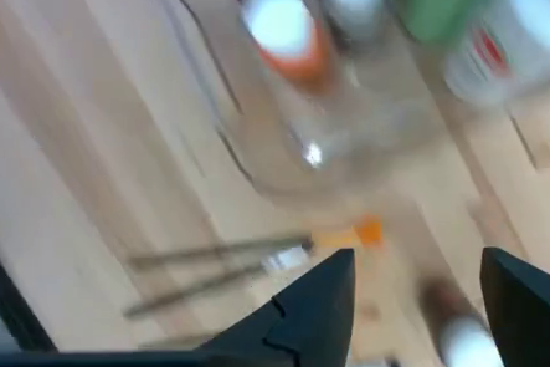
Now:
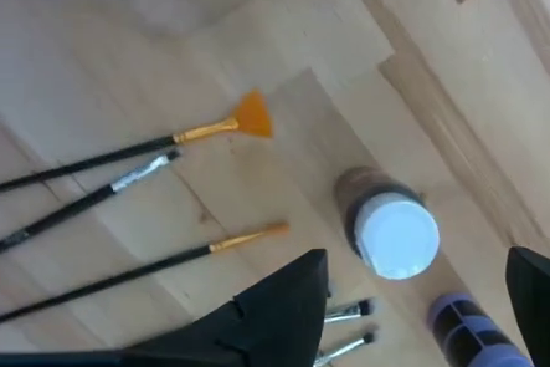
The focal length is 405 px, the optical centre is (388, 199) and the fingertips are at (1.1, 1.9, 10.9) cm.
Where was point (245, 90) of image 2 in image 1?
[366, 210]
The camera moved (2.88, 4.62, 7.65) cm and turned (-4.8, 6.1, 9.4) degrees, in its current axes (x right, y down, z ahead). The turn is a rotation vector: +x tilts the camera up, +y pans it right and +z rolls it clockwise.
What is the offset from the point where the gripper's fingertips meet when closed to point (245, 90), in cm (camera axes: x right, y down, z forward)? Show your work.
In image 1: (366, 210)
Lens distortion: small
With the camera's turn undone = (366, 210) rotated by (4.8, -6.1, -9.4) degrees = (322, 183)
Shift in y = 183 - 90 = 93 px
Pixels from centre = 183 - 199 = -16 px
Depth = (focal length * move down - pixels from centre * move ahead) / shift = (405 * 4.62 - (-16) * 7.65) / 93 = (1871.1 - (-122.4)) / 93 = 1993.5 / 93 = 21.4 cm
Right of the camera = (x - centre x) * depth / focal length = (245 - 388) * 21.4 / 405 = -7.6 cm
Down from the camera = (y - centre y) * depth / focal length = (90 - 199) * 21.4 / 405 = -5.8 cm
From the fingertips = (right, down, depth) - fingertips = (-7.6, -5.8, 21.4) - (1.1, 1.9, 10.9) = (-8.7, -7.7, 10.5) cm
Is that point where the fingertips would close? no
